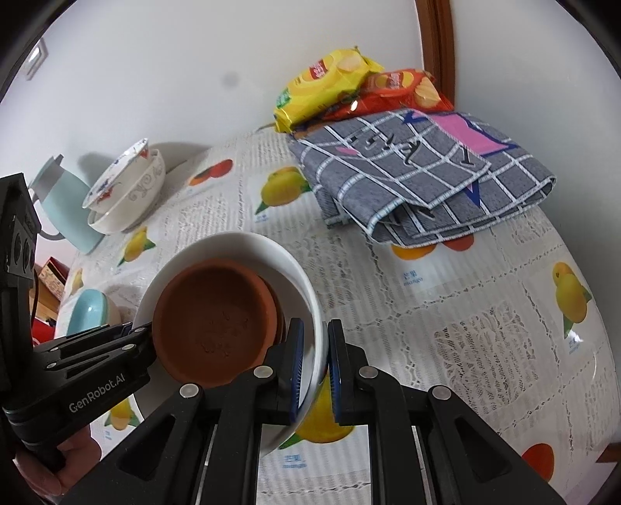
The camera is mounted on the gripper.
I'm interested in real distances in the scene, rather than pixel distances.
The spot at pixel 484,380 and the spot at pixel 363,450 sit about 10 cm from each other.
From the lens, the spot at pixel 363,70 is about 24 cm away.
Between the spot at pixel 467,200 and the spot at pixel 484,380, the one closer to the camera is the spot at pixel 484,380.
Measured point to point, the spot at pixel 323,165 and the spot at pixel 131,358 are 20 cm apart.
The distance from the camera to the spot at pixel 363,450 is 13 cm.
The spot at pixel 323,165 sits 20 cm from the camera.
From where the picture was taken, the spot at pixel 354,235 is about 21 cm away.
